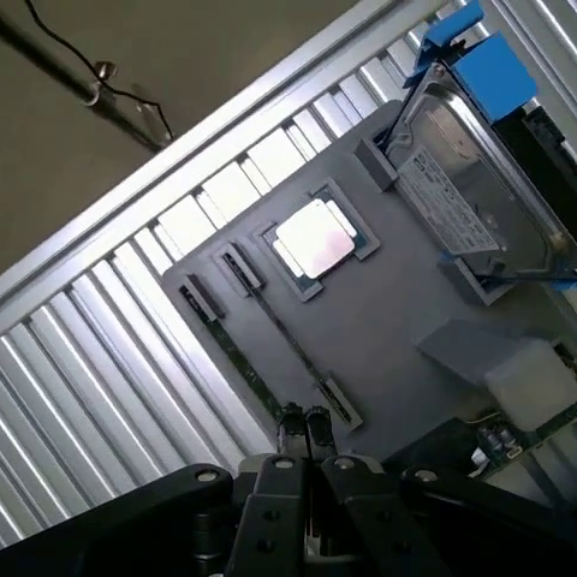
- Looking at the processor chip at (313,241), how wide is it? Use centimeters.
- 5.0 cm
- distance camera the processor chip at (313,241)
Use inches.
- I'd say 12.2 in.
